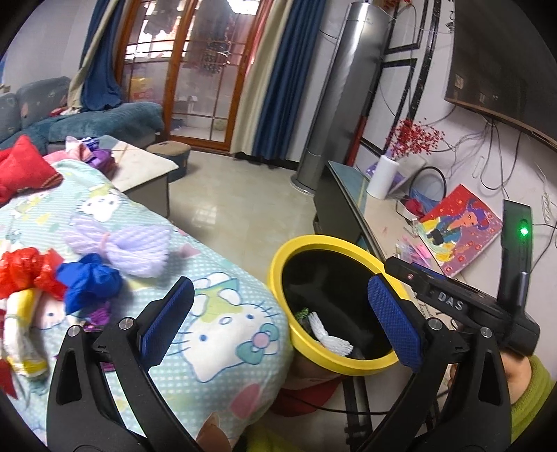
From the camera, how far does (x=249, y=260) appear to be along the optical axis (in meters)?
1.046

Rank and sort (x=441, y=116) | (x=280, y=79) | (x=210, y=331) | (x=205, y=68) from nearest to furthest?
(x=210, y=331) < (x=441, y=116) < (x=280, y=79) < (x=205, y=68)

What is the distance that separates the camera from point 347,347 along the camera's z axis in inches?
14.74

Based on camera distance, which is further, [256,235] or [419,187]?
[256,235]

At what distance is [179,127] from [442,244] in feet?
8.473

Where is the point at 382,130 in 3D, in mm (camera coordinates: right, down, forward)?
(777, -678, 1359)

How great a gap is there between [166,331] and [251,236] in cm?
113.1

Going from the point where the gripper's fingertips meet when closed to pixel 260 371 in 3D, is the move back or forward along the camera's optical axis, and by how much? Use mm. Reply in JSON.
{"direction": "forward", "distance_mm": 20}

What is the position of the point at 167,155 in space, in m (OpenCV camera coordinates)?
(-0.757, -0.449, 1.274)

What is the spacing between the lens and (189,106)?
197.9cm

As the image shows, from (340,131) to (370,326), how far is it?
5.164 feet

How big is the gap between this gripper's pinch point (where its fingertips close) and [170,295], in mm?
66

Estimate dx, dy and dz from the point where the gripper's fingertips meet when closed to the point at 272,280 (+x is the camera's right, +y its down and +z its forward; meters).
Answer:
(-0.008, 0.044, 0.151)

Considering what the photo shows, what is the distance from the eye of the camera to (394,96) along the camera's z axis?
3.953ft

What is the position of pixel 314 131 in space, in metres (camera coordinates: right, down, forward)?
(0.299, -0.739, 1.630)

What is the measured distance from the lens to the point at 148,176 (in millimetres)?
654

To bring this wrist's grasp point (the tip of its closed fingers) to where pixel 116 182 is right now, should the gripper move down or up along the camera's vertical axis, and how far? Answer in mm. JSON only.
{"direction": "up", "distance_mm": 166}

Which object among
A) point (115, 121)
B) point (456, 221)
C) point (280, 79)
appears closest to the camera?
point (456, 221)

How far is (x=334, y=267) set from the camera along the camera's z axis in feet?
1.418

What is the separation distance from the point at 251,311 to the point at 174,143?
1.646 meters

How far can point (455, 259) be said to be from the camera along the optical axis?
0.541 metres

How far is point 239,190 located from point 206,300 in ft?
4.788

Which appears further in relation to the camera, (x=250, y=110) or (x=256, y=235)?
(x=250, y=110)

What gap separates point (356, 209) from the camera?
0.792 meters

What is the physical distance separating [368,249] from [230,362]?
2.065ft

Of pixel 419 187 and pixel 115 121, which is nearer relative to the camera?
pixel 419 187

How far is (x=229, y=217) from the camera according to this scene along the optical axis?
50.76 inches
